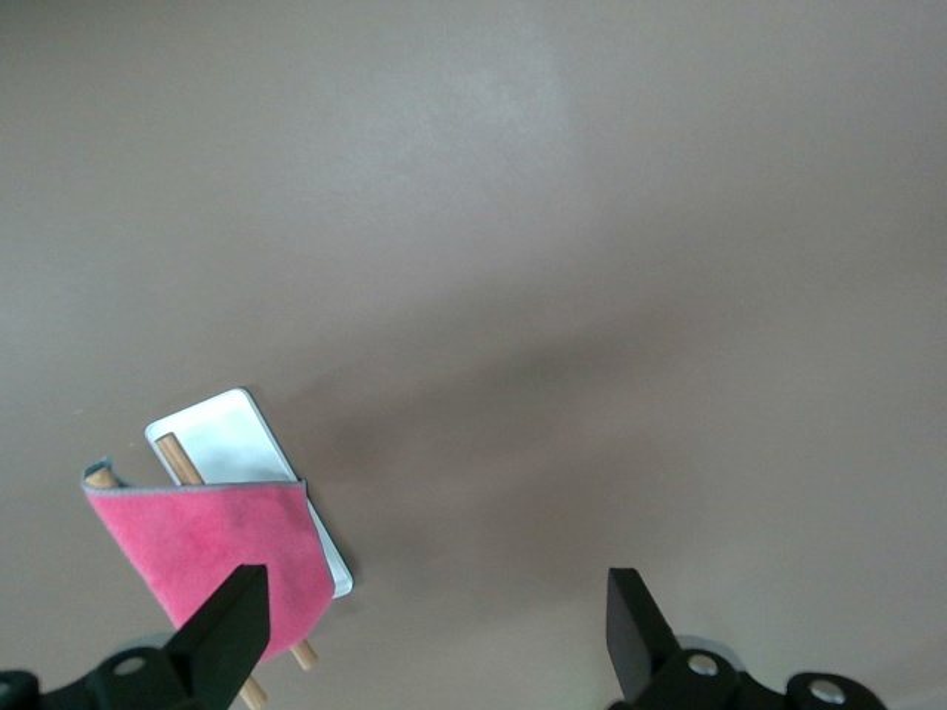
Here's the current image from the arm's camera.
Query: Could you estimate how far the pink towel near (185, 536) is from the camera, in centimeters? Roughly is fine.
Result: 43 cm.
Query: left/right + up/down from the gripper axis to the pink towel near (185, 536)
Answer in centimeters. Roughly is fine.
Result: Left 21 cm / down 9 cm.
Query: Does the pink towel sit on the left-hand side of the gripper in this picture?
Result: Yep.
